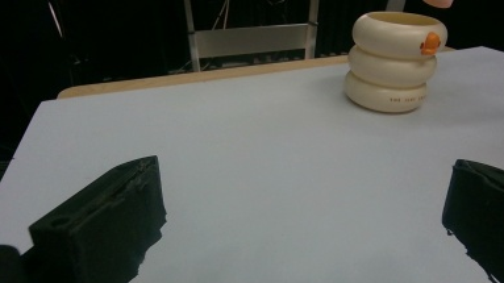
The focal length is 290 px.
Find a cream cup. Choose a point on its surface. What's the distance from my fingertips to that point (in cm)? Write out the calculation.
Where the fingertips would meet: at (300, 177), depth ≈ 11.4 cm
Cream cup: at (403, 36), depth ≈ 29.3 cm
Ahead = object depth − fingertip depth = 29.3 − 11.4 = 17.9 cm
Right of the fingertips ≈ 12.1 cm
Down from the fingertips ≈ -13.4 cm
Distance = √(ahead² + right² + down²) = √(17.9² + 12.1² + (-13.4)²) = 25.4 cm
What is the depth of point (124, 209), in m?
0.068
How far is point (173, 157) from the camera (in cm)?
26.5
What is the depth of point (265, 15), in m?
1.837
